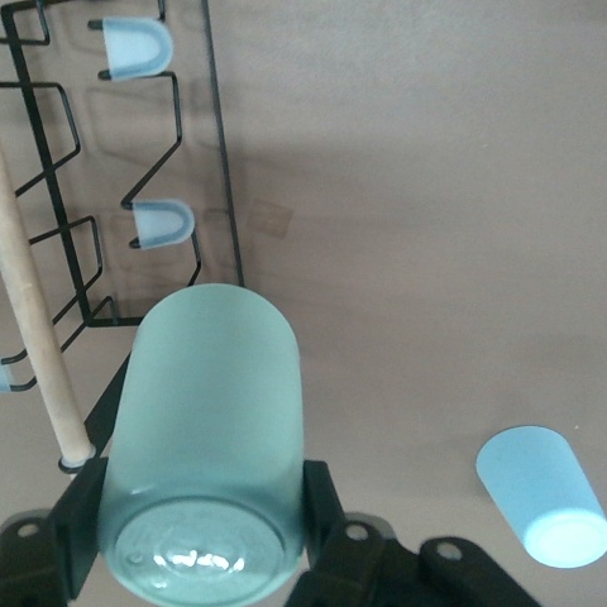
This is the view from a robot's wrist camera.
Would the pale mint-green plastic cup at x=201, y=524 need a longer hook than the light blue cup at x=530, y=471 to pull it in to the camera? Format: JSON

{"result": "no"}

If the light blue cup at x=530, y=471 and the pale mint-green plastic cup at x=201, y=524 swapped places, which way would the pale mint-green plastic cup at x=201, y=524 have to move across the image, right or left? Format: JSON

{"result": "right"}

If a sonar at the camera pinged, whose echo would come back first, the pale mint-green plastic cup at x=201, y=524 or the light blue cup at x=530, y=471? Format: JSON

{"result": "the pale mint-green plastic cup"}

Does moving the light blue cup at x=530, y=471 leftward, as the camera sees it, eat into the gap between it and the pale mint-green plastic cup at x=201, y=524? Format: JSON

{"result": "yes"}

